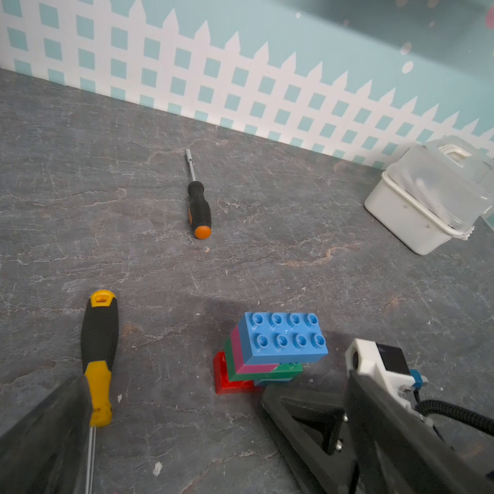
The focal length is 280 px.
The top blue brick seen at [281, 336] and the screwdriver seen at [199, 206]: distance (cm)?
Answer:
Approximately 21.0 cm.
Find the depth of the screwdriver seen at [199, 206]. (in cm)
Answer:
Approximately 37.6 cm.
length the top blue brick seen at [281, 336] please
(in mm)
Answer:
Approximately 67 mm.
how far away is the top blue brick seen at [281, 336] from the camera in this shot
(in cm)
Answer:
Approximately 21.5 cm.
